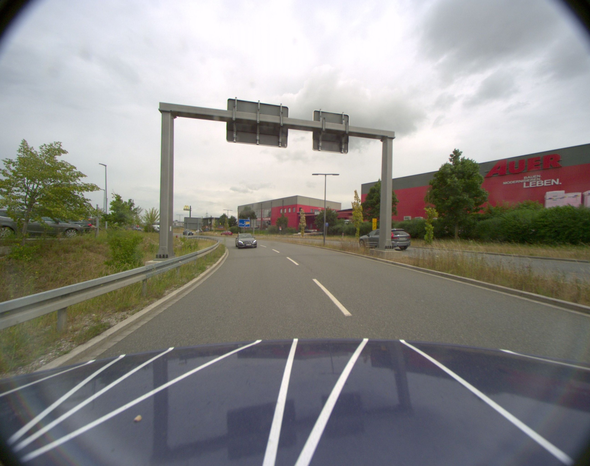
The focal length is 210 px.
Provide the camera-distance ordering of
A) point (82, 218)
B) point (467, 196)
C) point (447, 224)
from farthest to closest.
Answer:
point (447, 224), point (467, 196), point (82, 218)

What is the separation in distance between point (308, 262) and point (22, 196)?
41.7 ft

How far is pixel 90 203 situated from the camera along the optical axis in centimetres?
997

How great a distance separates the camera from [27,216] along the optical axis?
9138mm

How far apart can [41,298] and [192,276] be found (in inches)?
222

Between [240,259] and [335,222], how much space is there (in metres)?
34.3

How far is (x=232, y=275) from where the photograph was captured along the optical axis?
27.5 feet

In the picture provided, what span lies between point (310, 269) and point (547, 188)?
36937mm

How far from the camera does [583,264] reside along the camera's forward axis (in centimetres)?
819

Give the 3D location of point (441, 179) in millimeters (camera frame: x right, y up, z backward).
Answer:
(15682, 6050, -22355)

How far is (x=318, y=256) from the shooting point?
43.8ft

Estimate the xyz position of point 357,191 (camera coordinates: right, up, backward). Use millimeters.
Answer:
(8029, 5824, -27318)

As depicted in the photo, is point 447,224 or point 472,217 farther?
point 447,224

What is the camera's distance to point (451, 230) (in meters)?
24.8

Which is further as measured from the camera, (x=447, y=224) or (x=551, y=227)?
(x=447, y=224)

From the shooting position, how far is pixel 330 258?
1208 centimetres

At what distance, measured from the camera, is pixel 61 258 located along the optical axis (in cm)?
985

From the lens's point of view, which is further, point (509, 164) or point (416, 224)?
point (509, 164)

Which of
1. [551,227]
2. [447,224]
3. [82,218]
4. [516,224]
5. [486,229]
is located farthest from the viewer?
[447,224]

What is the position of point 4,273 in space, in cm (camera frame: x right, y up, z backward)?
(-1085, -141, -771)

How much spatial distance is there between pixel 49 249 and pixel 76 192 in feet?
10.4

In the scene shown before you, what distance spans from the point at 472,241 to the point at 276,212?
56840mm

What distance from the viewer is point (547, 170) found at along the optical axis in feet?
87.4
